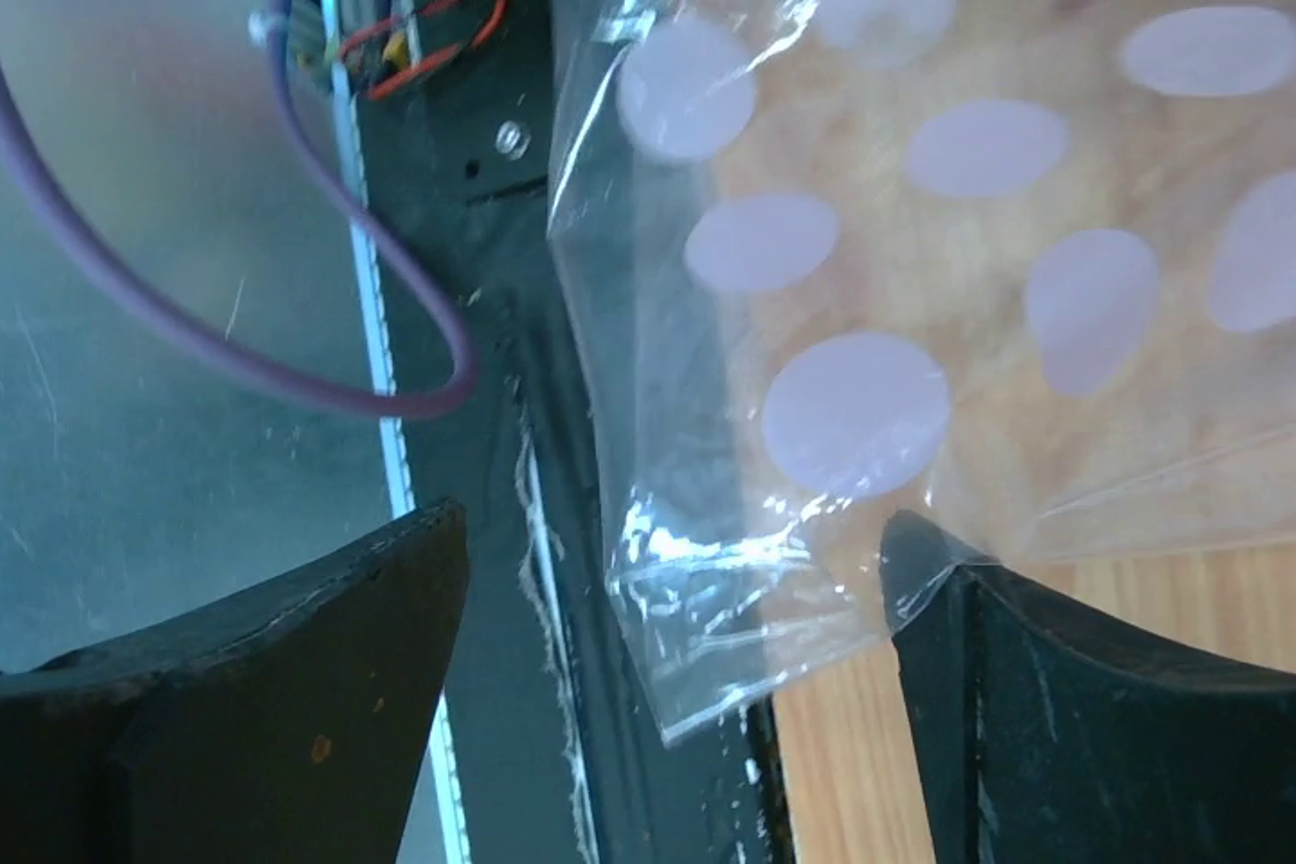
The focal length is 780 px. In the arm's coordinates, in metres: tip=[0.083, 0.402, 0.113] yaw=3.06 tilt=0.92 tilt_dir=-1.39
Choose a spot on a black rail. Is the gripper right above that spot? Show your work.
Black rail: pixel (488, 216)
Going straight down, the gripper lands at: (776, 490)
Gap right in the image ≈ -0.107 m
Gap up in the image ≈ 0.094 m
Image right, in the arm's axes = (cos(yaw), sin(yaw)) = (cos(3.06), sin(3.06)) = (-0.997, 0.082)
Image up, in the arm's axes = (-sin(yaw), cos(yaw)) = (-0.082, -0.997)
Move = gap right · image right + gap up · image up = -0.107 · (-0.997, 0.082) + 0.094 · (-0.082, -0.997) = (0.099, -0.102) m
Target = tip + move = (0.083, 0.402) + (0.099, -0.102) = (0.182, 0.300) m
Length of the move = √(0.099² + (-0.102)²) = 0.142 m
Lined up (within 0.02 m)? 0.142 ≥ 0.02, so no
